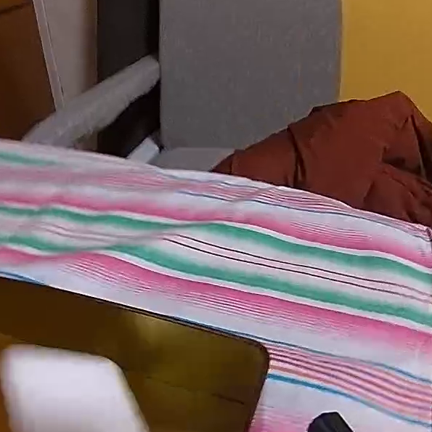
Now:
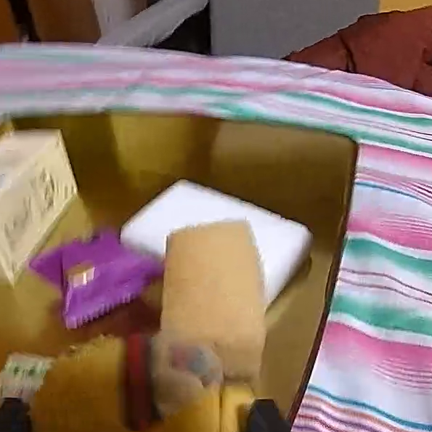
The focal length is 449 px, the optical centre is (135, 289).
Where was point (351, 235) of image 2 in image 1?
out of view
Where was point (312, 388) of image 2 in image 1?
out of view
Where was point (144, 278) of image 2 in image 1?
out of view
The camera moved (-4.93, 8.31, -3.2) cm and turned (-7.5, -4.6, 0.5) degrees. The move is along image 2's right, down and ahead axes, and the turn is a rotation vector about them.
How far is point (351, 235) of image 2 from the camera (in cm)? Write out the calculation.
In image 1: out of view, so can't triangulate
Depth by eye ≈ 23.7 cm
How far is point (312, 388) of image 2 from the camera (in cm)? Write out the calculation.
In image 1: out of view, so can't triangulate
Depth by eye ≈ 18.3 cm
